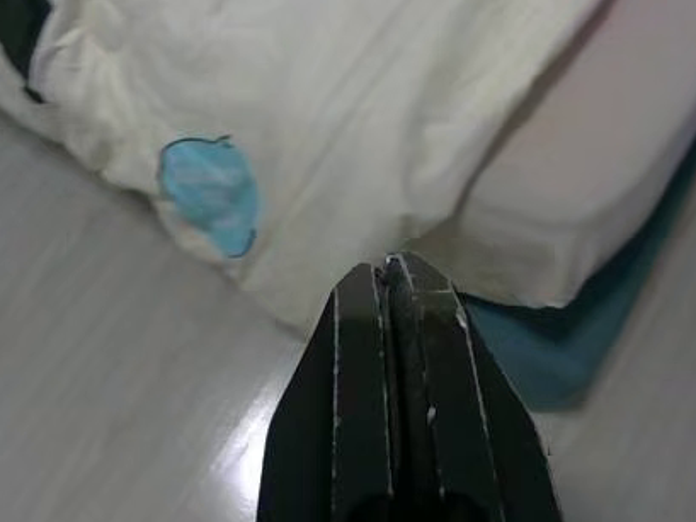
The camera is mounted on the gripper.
From the lens, pixel (189, 160) is about 19.0 inches away.
The distance of pixel (179, 437) from the quilt at (298, 109) is about 20.0 inches.
Relative to the camera, pixel (441, 284) sits at a depth of 3.6 inches.
